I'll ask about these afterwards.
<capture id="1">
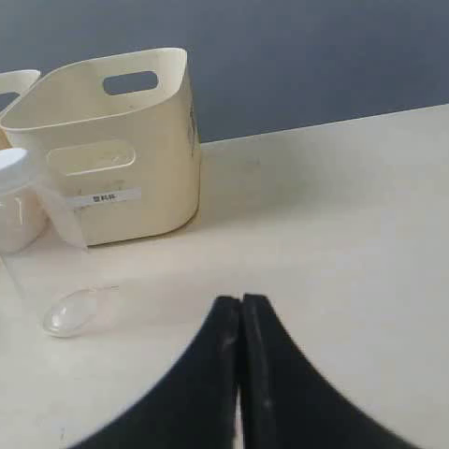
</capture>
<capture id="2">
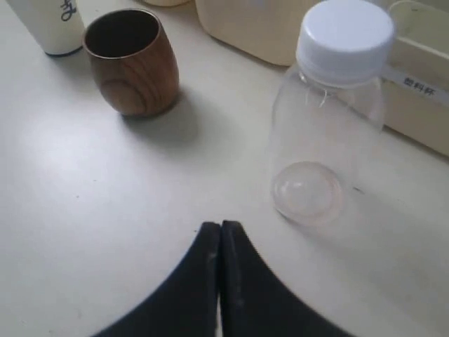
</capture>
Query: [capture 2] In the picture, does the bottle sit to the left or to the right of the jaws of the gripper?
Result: right
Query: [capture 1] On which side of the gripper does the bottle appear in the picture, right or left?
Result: left
